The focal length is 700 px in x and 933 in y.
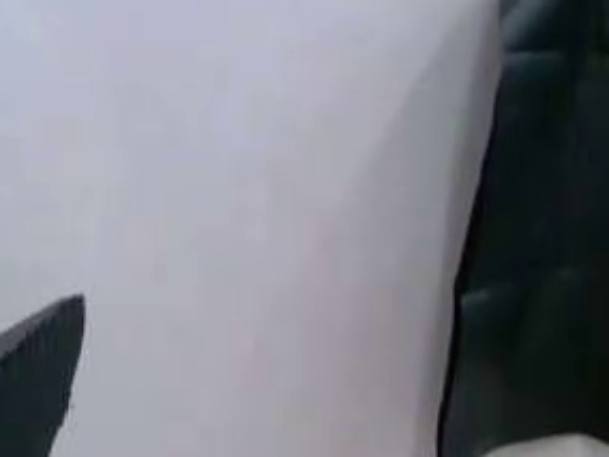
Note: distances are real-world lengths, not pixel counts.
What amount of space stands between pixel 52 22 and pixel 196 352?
0.208 metres

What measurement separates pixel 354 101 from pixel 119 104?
0.170 metres

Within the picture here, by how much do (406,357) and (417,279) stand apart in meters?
0.050

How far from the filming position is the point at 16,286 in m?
0.521

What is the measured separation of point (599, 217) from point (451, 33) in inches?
5.82

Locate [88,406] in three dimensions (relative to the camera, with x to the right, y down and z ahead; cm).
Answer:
(-17.2, 10.7, 54.5)

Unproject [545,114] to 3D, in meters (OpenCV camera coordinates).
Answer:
(0.160, -0.055, 0.467)

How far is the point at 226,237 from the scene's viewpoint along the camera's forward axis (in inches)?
20.73

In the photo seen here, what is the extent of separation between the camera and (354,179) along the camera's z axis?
52.7 cm

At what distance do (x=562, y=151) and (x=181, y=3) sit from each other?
274 millimetres

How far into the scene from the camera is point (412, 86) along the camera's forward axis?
51.7 centimetres

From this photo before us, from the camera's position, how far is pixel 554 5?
17.81 inches

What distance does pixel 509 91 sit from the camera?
444mm

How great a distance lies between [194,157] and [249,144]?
0.136 feet

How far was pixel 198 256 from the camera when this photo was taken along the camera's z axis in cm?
52.8

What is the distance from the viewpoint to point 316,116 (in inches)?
20.27

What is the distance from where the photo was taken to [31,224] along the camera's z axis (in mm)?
512

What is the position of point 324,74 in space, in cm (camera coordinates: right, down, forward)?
(1.5, -8.2, 51.0)
